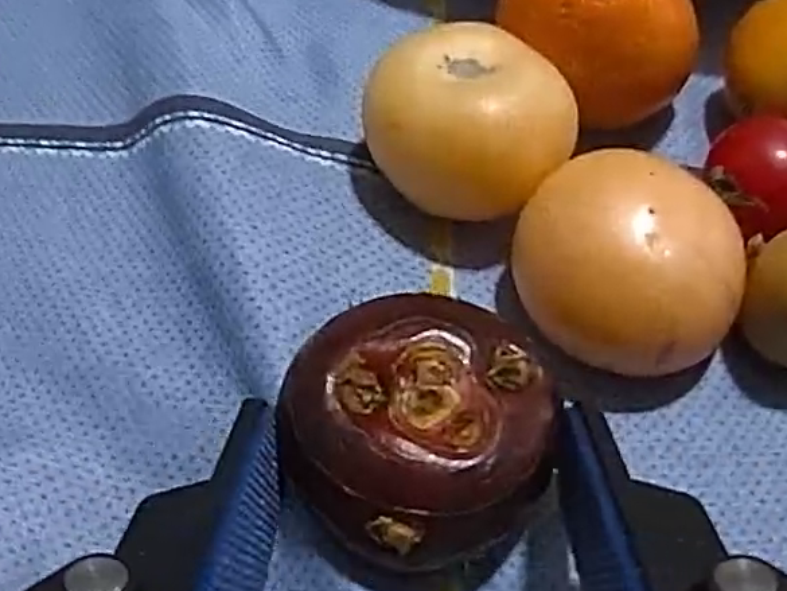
Question: would the dark brown fruit at column 417, row 411 be more than 6 cm across
True or false?
Answer: False.

Question: How far is the dark brown fruit at column 417, row 411 from me, looking through this camera?
Answer: 11.2 cm.

